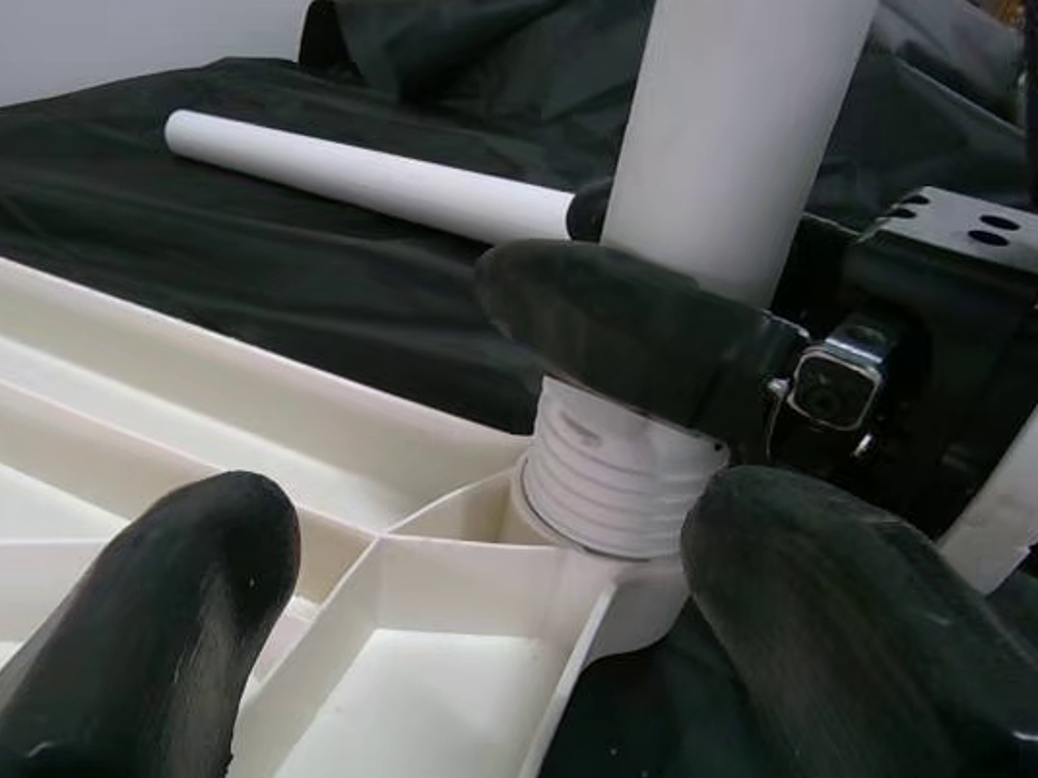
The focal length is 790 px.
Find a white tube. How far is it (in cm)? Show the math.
Pixel: (484, 208)
Opposite edges: (360, 207), (372, 152)
Span in pixels = √((372 - 360)² + (207 - 152)²) = 56 px
Physical span ≈ 3.0 cm
Depth = focal length · physical span / span in pixels = 790 · 3.0 / 56 = 42.3 cm
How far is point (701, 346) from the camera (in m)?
0.147
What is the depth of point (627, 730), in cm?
21.5
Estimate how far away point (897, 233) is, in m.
0.140
